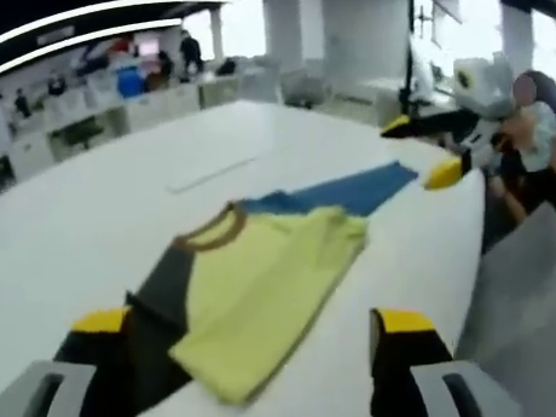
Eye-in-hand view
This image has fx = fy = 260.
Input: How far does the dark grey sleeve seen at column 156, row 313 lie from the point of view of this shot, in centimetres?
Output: It's 27.5 centimetres away.
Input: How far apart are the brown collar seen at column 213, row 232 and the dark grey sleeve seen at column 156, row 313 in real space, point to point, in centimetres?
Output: approx 17.1 centimetres
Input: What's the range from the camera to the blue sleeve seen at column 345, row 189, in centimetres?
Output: 52.8 centimetres from the camera.
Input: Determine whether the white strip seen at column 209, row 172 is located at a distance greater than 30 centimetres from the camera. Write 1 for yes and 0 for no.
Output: 1
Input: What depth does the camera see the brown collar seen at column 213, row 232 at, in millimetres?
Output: Its depth is about 413 millimetres.
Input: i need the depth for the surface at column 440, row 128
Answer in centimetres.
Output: 28.0 centimetres from the camera.
